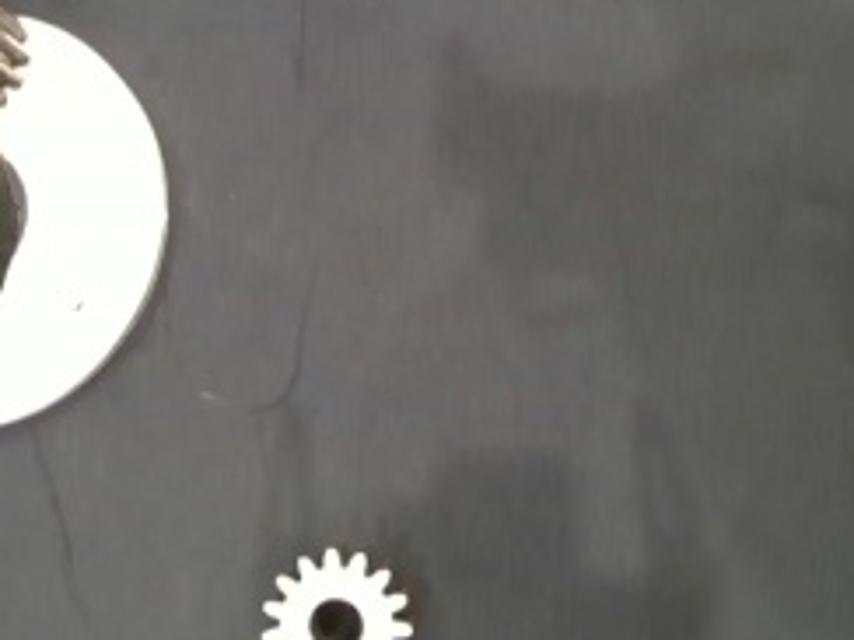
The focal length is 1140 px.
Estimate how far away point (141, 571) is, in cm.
34.9
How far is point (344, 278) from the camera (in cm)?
35.7
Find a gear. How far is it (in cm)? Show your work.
Location: (337, 638)
Edges: (274, 627), (411, 627)
Apparent span = 411 - 274 = 137 px
True span: about 3.8 cm
Distance from the camera = focal length * true span / apparent span = 1140 * 3.8 / 137 = 31.6 cm
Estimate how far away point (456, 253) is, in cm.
35.4
